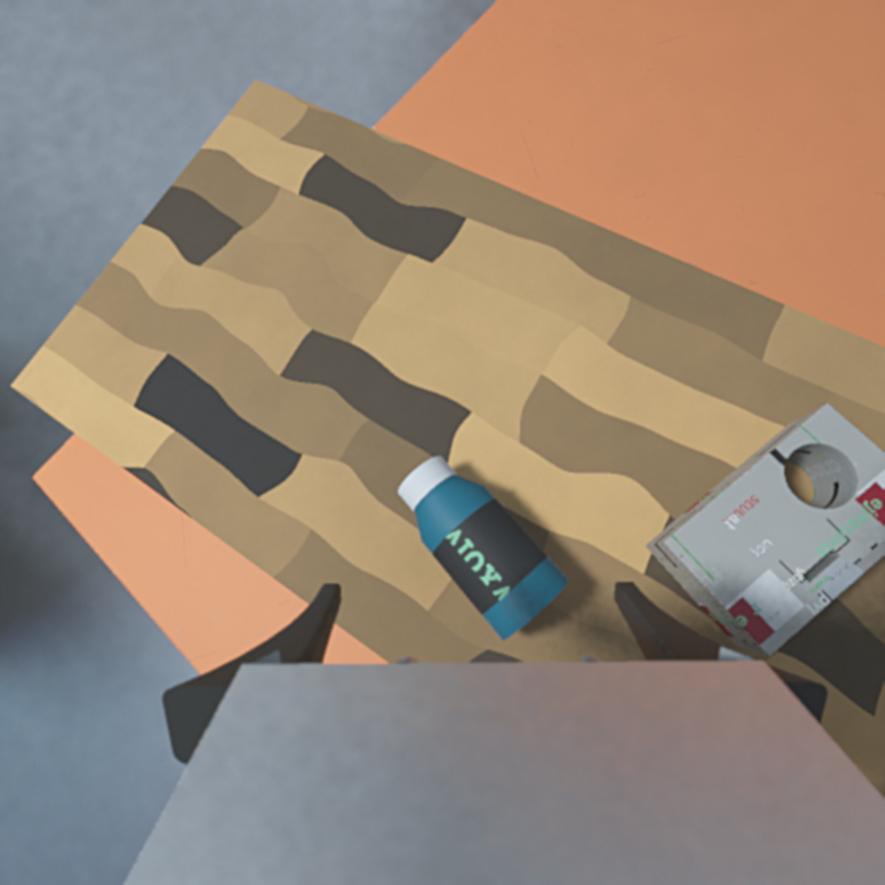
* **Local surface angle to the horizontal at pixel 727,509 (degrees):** 0°
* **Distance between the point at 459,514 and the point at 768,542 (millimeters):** 140 millimetres
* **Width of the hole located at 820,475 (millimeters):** 31 millimetres
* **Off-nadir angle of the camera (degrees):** 16°
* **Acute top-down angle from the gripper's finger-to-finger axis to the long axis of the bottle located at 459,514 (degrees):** 50°
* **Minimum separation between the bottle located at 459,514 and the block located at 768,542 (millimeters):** 46 millimetres
